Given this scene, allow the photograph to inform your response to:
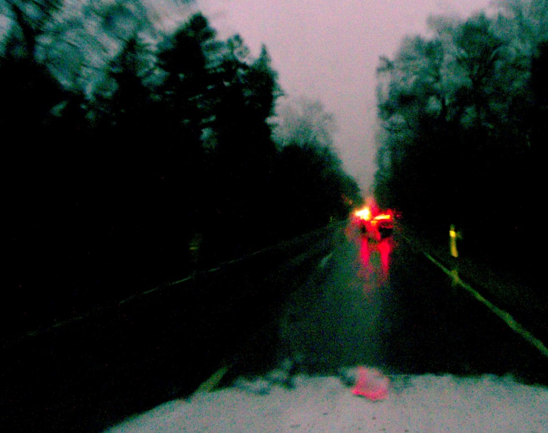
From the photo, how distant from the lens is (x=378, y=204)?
27049mm

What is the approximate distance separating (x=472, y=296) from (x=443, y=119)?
108 feet

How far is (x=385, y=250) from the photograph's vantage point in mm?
26845

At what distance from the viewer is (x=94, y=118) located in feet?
97.7

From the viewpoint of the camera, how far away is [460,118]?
3562 cm

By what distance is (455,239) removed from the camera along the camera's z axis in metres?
13.5

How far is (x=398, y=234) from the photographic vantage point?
26888 mm

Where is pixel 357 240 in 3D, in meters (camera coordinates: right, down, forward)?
(5.31, 1.52, 27.20)

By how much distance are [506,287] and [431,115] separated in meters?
33.6

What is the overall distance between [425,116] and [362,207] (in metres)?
16.4

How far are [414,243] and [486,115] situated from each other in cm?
1604

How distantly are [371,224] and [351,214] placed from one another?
4.62ft

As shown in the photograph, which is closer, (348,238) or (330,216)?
(348,238)

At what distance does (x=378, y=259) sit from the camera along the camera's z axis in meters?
26.9

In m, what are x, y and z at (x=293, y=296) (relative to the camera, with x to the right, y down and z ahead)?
(0.41, 1.40, 7.98)

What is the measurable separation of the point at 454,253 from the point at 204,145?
25867mm

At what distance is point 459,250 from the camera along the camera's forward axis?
44.2ft

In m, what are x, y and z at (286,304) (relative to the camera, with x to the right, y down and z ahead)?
(0.27, 1.43, 7.44)

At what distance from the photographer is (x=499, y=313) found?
19.9 feet
